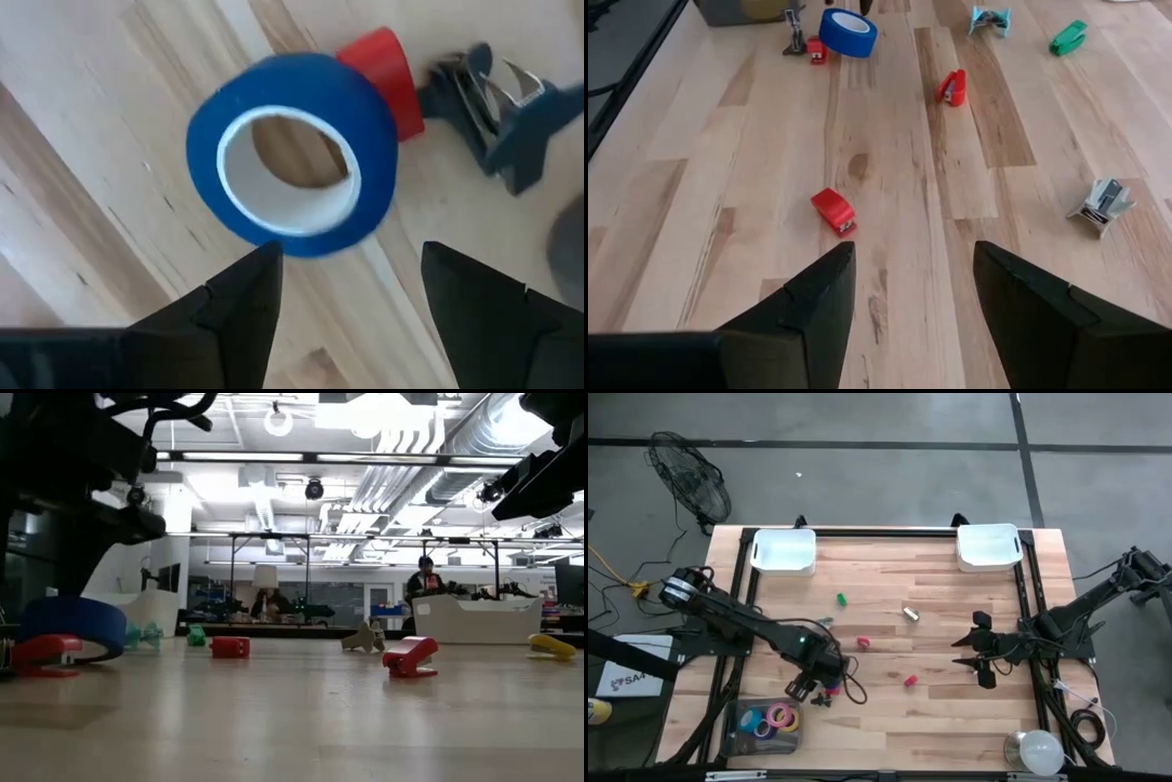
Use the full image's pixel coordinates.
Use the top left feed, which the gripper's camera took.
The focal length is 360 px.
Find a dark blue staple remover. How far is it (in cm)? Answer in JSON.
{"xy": [509, 111], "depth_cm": 9.9}
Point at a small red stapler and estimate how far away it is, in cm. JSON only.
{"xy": [387, 77], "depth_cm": 11.4}
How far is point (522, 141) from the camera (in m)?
0.10
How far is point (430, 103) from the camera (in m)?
0.14
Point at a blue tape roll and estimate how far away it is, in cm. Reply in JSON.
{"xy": [290, 155], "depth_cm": 14.0}
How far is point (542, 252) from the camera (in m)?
0.16
